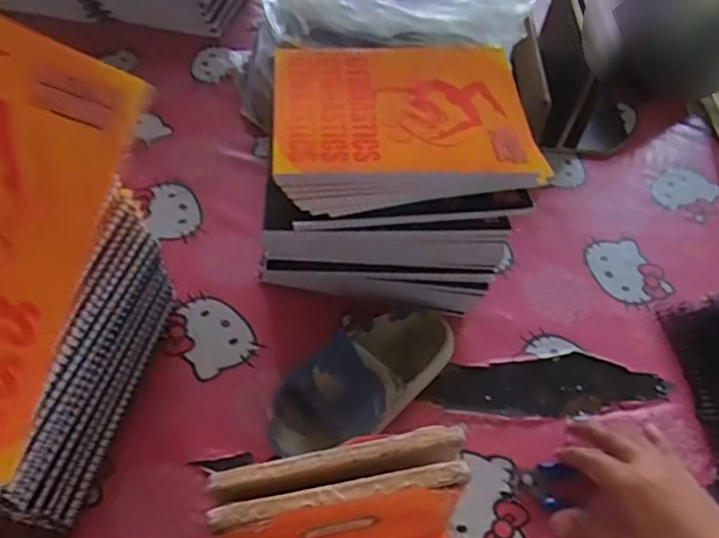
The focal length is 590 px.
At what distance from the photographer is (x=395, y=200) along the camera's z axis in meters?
0.455

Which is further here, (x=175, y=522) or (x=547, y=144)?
(x=547, y=144)

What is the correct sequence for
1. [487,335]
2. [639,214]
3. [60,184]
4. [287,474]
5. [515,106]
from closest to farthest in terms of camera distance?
1. [60,184]
2. [287,474]
3. [515,106]
4. [487,335]
5. [639,214]

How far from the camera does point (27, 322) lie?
0.270 meters

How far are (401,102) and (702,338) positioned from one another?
339mm

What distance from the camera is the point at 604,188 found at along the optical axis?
676mm

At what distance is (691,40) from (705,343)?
1.392 ft

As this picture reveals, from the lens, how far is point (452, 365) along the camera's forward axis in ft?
1.705

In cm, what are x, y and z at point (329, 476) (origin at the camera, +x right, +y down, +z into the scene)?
(-1.8, 12.5, 35.6)

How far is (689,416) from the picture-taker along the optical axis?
0.510 m

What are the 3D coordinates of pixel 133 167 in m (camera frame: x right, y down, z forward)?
(-0.245, -0.110, 0.644)

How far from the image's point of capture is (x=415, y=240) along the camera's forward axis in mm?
484

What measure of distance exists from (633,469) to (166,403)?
0.355 m

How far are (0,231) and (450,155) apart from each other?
0.979 ft

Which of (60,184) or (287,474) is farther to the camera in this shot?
(287,474)

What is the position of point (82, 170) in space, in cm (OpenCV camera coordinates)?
(-13.1, -4.7, 28.1)

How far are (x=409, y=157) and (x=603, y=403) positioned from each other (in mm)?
276

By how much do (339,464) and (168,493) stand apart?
0.168 meters

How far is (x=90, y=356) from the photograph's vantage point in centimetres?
40.1

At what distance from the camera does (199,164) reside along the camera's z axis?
65.9 centimetres

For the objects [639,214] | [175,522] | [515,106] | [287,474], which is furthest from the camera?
[639,214]

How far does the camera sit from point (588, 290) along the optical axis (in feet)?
1.905

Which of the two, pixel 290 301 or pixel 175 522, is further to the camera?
pixel 290 301
